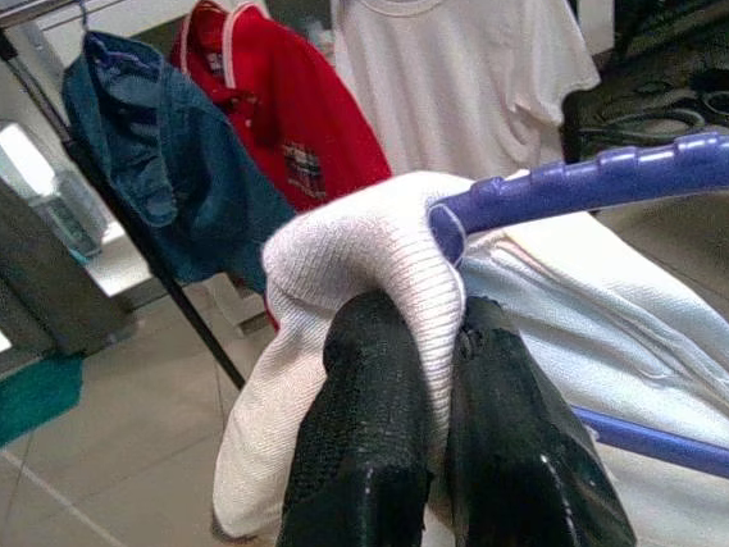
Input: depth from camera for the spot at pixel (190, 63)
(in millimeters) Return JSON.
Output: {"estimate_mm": 730}
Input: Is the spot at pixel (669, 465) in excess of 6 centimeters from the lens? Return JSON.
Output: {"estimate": true}
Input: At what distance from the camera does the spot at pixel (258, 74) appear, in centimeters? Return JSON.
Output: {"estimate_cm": 67.9}
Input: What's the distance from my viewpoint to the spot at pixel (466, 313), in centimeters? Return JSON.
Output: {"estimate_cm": 7.6}
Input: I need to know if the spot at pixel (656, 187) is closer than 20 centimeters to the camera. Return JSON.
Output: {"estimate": true}
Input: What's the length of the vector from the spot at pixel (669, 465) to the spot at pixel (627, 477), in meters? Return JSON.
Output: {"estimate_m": 0.010}
